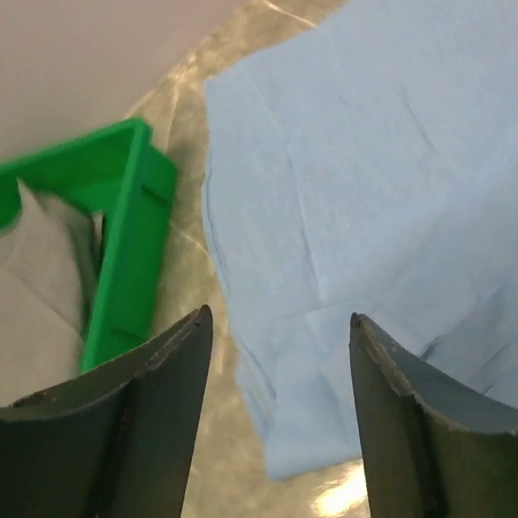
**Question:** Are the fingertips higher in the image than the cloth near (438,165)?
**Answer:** No.

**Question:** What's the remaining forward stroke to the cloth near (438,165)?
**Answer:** About 6.8 in, forward only.

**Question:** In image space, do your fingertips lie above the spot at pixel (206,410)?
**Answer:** Yes.

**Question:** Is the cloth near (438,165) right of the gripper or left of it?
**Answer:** Right, I think.

